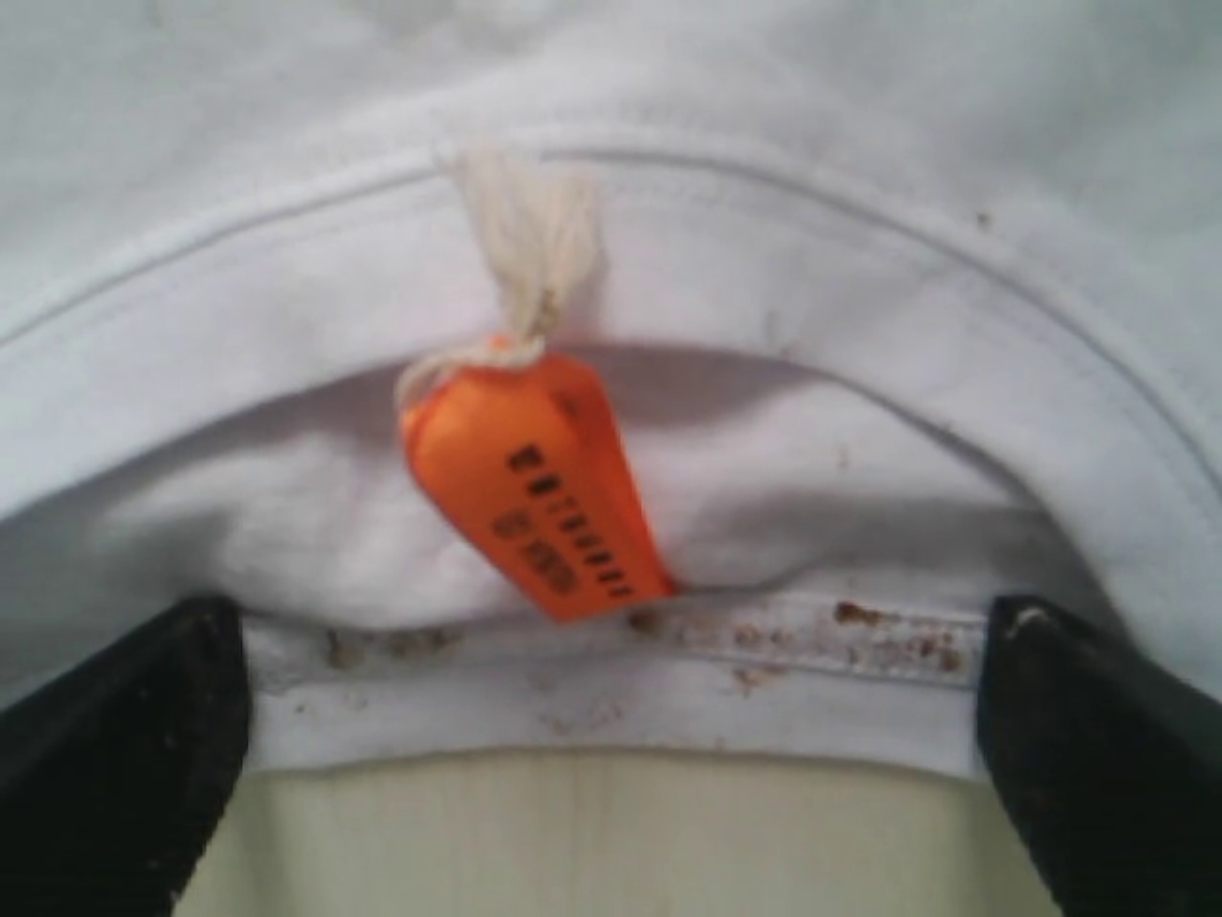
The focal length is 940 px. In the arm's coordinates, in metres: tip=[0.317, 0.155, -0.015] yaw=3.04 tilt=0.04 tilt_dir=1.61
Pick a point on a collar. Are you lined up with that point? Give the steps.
Collar: pixel (631, 679)
Where the gripper would land: (620, 651)
Gap right in the picture: about 0.002 m
Gap up in the picture: about -0.006 m
Picture right, in the arm's axes = (cos(yaw), sin(yaw)) = (cos(3.04), sin(3.04)) = (-0.995, 0.101)
Picture up, in the arm's axes = (-sin(yaw), cos(yaw)) = (-0.101, -0.995)
Move = gap right * picture right + gap up * picture up = 0.002 * (-0.995, 0.101) + (-0.006) * (-0.101, -0.995) = (-0.001, 0.006) m
Target = tip + move = (0.317, 0.155) + (-0.001, 0.006) = (0.316, 0.161) m
Distance to move = sqrt((-0.001)^2 + 0.006^2) = 0.006 m
Lined up (within 0.02 m)? 0.006 < 0.02, so yes
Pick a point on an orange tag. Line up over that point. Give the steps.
Orange tag: pixel (526, 478)
Where the gripper would land: (620, 651)
Gap right in the picture: about -0.010 m
Gap up in the picture: about 0.034 m
Picture right, in the arm's axes = (cos(yaw), sin(yaw)) = (cos(3.04), sin(3.04)) = (-0.995, 0.101)
Picture up, in the arm's axes = (-sin(yaw), cos(yaw)) = (-0.101, -0.995)
Move = gap right * picture right + gap up * picture up = -0.010 * (-0.995, 0.101) + 0.034 * (-0.101, -0.995) = (0.007, -0.035) m
Target = tip + move = (0.317, 0.155) + (0.007, -0.035) = (0.324, 0.120) m
Distance to move = sqrt(0.007^2 + (-0.035)^2) = 0.036 m
Lined up before the move (within 0.02 m)? 0.036 >= 0.02, so no
